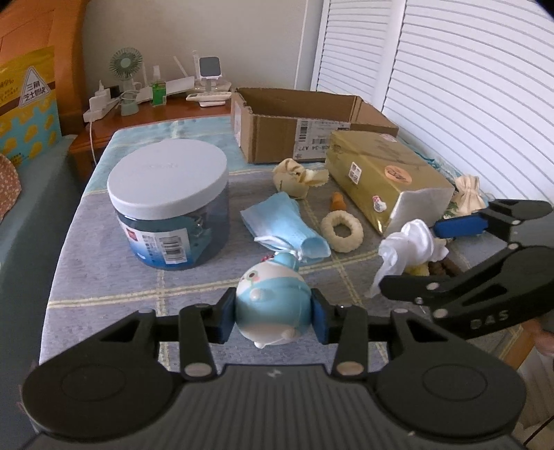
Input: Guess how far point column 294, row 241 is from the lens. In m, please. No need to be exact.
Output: 0.18
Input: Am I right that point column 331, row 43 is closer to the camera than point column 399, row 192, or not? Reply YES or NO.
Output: NO.
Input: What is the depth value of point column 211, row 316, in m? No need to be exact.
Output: 0.10
